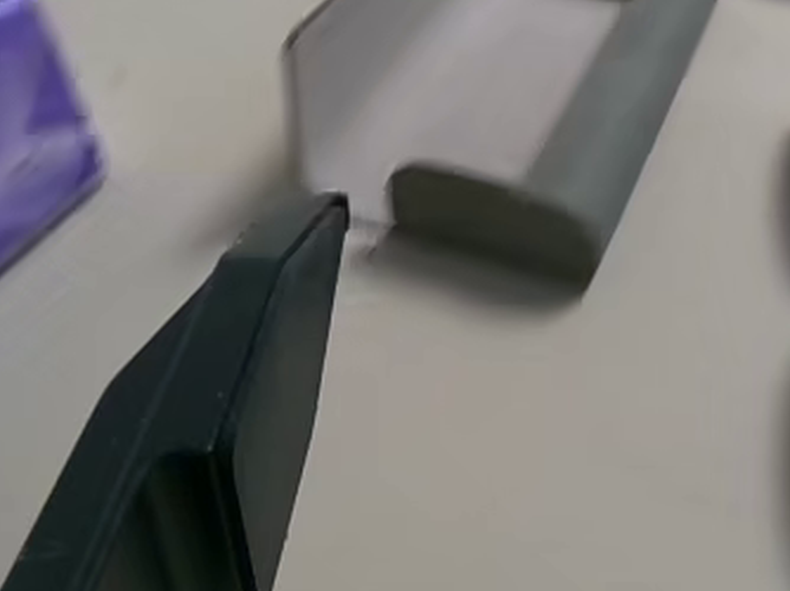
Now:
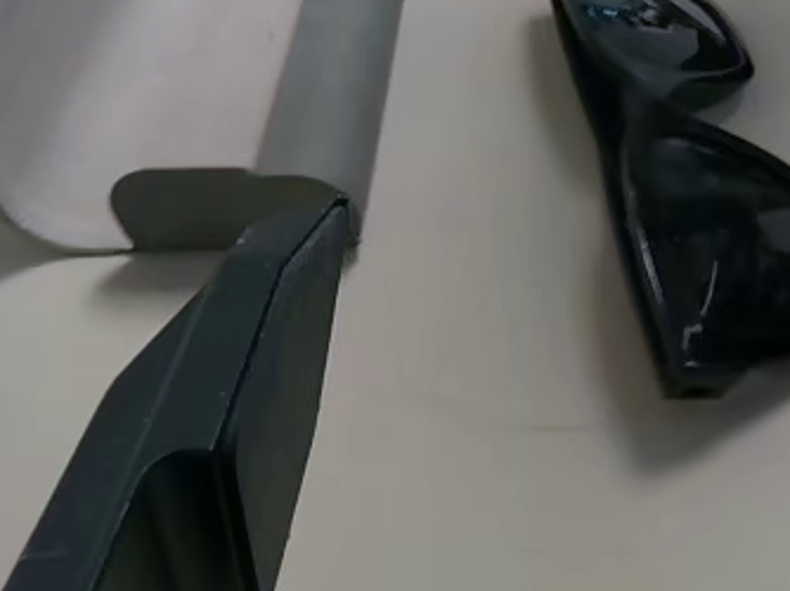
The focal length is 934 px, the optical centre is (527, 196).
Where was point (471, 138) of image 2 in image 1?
[715, 221]
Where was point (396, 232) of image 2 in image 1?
[623, 285]
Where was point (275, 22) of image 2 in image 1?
[561, 72]
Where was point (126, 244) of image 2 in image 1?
[390, 222]
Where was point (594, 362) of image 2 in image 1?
[783, 462]
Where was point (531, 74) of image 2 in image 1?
[785, 180]
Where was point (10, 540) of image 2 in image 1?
hidden
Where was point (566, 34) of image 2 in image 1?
out of view
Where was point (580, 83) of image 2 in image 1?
out of view
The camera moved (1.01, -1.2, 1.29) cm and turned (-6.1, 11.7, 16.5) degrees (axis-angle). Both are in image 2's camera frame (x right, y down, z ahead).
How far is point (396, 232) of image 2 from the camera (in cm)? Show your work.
Match in image 1: (623, 285)
Lens distortion: small
With the camera's turn undone = (623, 285) rotated by (6.1, -11.7, -16.5) degrees = (441, 183)
Shift in y = 183 - 232 = -49 px
Pixels from centre = 183 - 196 = -13 px
Depth = (focal length · move down - pixels from centre · move ahead) / shift = (934 · (-1.2) - (-13) · 1.29) / (-49) = (-1120.8 - (-16.77)) / (-49) = -1104.03 / (-49) = 22.5 cm
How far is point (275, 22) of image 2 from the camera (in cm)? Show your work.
Match in image 1: (561, 72)
Lens distortion: small
With the camera's turn undone = (561, 72) rotated by (6.1, -11.7, -16.5) degrees = (317, -10)
Shift in x = 317 - 275 = 42 px
Pixels from centre = 317 - 527 = -210 px
Depth = (focal length · move right - pixels from centre · move ahead) / shift = (934 · 1.01 - (-210) · 1.29) / 42 = (943.34 - (-270.9)) / 42 = 1214.24 / 42 = 28.9 cm
